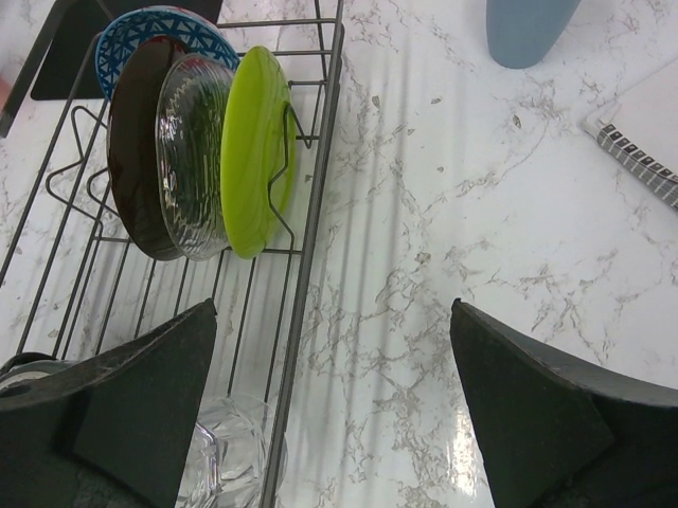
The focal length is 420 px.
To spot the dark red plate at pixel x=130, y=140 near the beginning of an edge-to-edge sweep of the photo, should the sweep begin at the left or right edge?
left

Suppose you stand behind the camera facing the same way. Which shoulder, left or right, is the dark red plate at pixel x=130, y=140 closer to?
left

